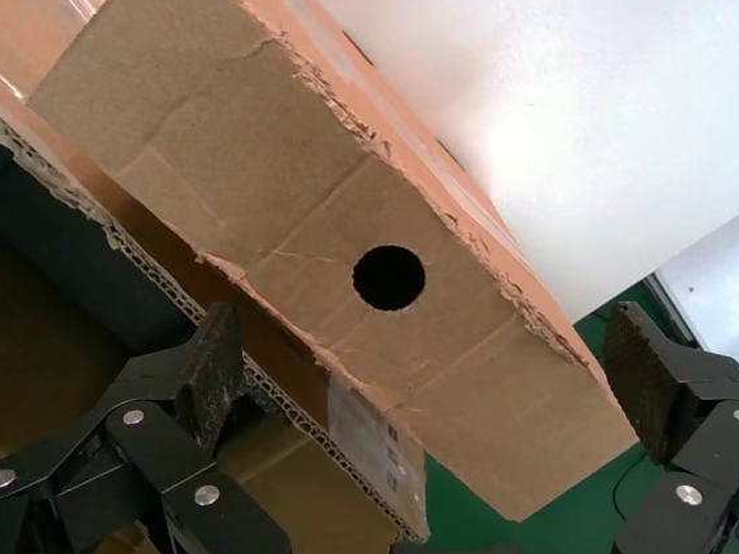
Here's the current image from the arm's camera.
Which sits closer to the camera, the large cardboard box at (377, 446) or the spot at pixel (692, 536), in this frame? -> The spot at pixel (692, 536)
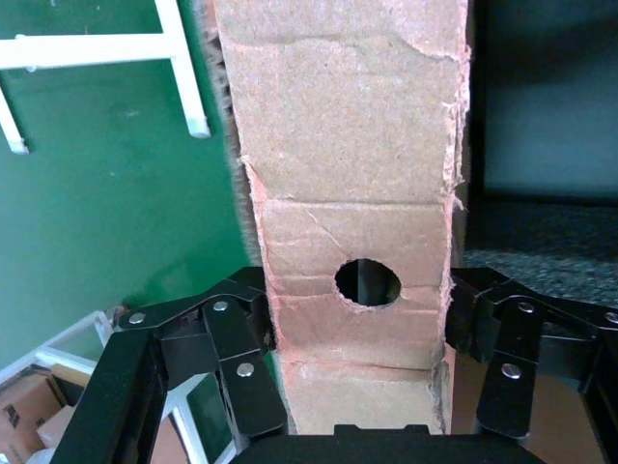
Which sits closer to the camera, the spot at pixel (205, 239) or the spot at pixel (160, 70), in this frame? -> The spot at pixel (160, 70)
